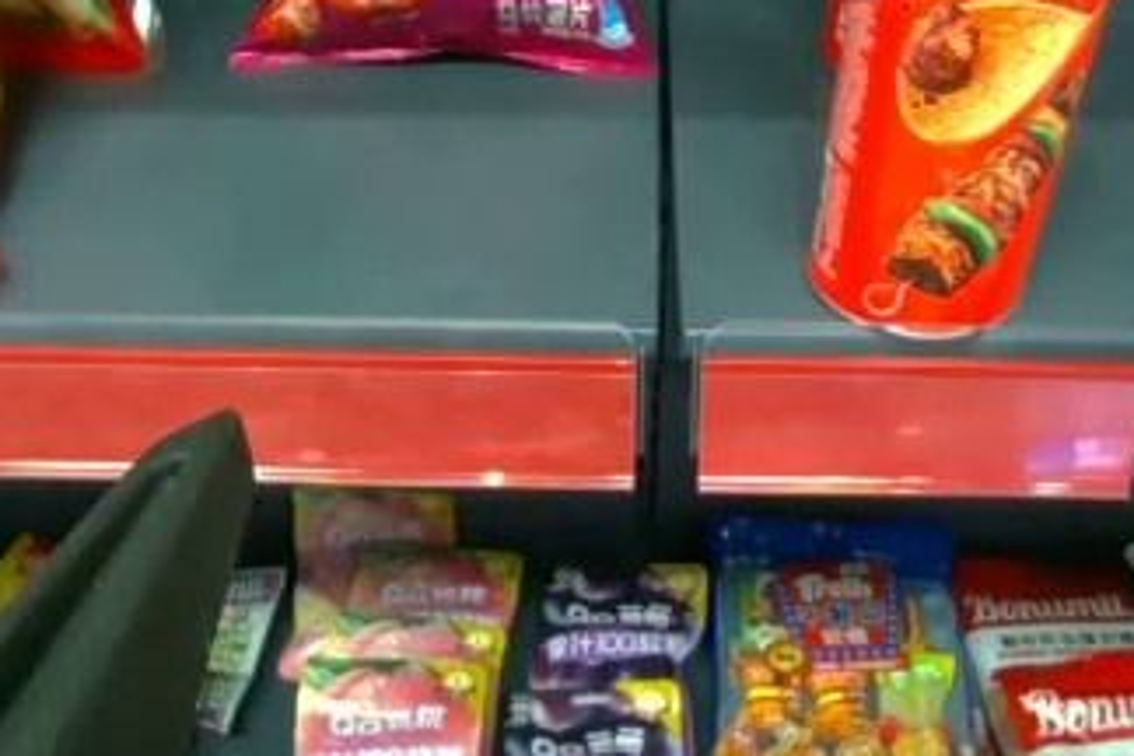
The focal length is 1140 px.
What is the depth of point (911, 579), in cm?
75.1
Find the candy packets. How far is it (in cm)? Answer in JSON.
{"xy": [859, 684], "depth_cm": 68.9}
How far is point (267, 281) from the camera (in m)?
0.33
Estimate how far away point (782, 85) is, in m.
0.44
